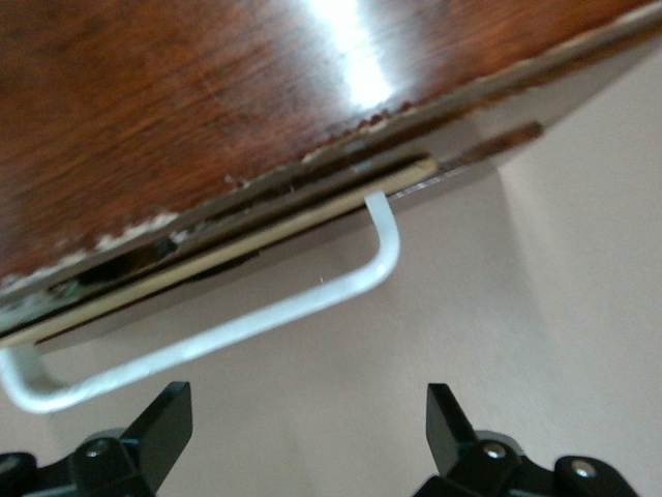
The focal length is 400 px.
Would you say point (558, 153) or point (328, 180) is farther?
point (558, 153)

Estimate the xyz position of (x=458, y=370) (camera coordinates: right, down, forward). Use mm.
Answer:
(90, 85, 290)

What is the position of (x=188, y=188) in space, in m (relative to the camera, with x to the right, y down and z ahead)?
(-0.033, -0.015, 0.091)

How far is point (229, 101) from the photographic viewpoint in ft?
0.30

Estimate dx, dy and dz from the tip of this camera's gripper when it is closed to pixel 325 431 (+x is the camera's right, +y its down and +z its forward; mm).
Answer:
(4, 72, 136)

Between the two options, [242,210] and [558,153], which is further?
[558,153]

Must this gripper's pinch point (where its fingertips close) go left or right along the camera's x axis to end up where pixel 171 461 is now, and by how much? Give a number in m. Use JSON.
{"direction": "left", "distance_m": 0.044}

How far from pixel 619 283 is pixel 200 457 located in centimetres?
33.6

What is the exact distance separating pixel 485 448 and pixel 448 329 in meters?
0.19

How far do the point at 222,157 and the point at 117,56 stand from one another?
0.04 metres

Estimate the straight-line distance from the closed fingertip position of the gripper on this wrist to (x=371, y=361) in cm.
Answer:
13.9

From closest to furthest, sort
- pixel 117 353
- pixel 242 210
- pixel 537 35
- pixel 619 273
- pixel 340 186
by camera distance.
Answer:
pixel 537 35
pixel 242 210
pixel 340 186
pixel 619 273
pixel 117 353

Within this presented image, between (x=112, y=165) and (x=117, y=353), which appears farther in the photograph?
(x=117, y=353)

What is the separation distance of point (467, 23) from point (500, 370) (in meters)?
0.26

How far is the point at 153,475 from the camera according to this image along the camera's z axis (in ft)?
0.38

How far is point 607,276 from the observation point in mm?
278

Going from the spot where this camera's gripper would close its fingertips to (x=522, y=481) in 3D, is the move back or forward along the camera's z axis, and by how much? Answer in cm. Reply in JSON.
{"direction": "back", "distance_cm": 6.6}

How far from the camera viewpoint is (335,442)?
29.9cm

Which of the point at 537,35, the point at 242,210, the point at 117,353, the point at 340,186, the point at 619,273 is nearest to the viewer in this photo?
the point at 537,35

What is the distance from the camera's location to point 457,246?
291 mm

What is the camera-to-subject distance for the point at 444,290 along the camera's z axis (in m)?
0.29

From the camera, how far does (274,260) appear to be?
306 mm

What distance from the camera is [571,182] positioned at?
0.28 m

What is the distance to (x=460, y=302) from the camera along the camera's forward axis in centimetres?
29.0

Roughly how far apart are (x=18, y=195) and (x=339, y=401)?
0.825ft

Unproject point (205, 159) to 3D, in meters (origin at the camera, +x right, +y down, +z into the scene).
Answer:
(-0.029, -0.021, 0.091)

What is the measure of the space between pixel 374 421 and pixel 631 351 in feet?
0.61
